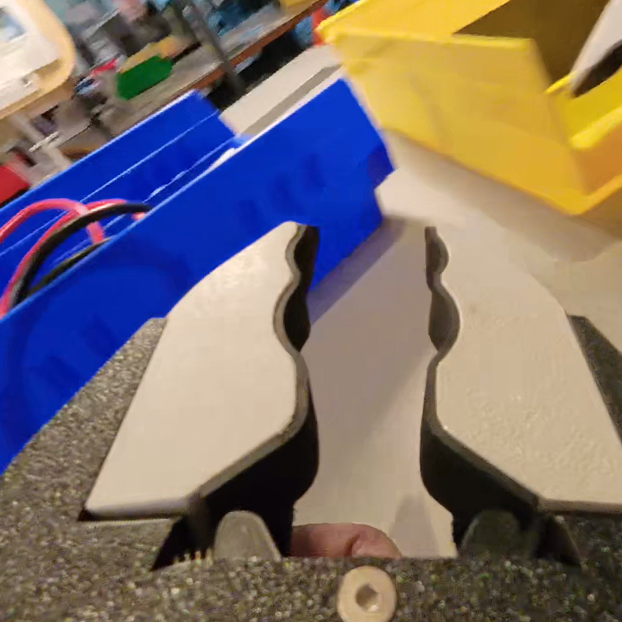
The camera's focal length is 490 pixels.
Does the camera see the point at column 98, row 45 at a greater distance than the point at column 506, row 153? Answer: yes
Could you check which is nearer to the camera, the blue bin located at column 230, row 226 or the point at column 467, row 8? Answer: the blue bin located at column 230, row 226
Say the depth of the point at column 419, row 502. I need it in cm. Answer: about 18 centimeters
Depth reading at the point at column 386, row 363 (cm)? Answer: about 24 centimeters
